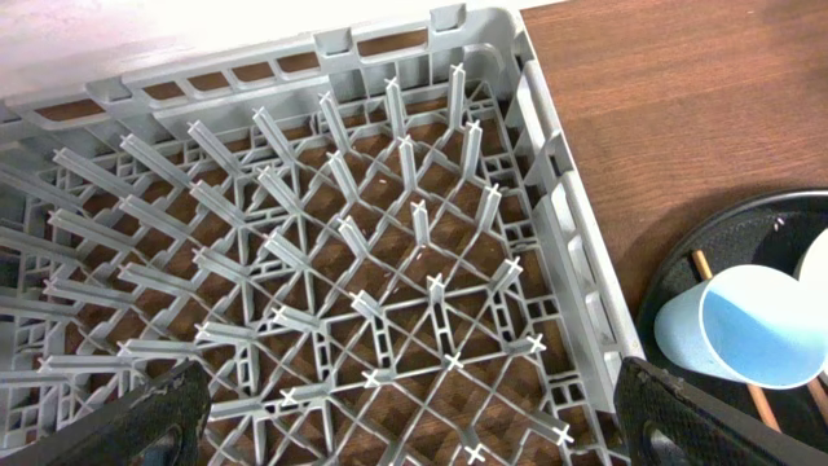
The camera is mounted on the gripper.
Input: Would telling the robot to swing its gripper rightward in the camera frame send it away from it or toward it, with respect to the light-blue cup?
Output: toward it
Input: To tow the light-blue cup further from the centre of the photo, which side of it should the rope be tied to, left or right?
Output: right
